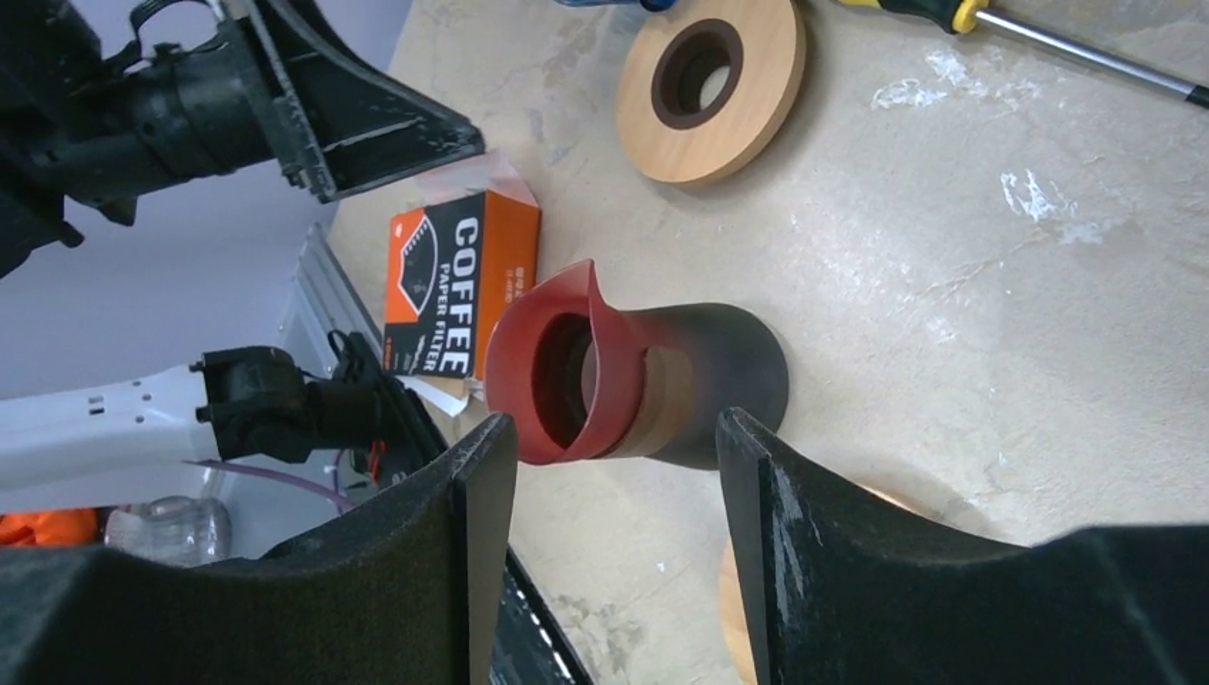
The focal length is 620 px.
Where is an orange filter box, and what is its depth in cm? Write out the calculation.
Pixel: (464, 241)
Endpoints: (454, 377), (467, 196)
Size in the image = sqrt((467 - 454)^2 + (377 - 196)^2) = 181 px
Actual size ≈ 12.8 cm
Distance from the camera = focal length * actual size / size in the image = 620 * 12.8 / 181 = 43.8 cm
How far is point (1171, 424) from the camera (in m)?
0.216
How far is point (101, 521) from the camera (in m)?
1.392
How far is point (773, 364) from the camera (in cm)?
31.1
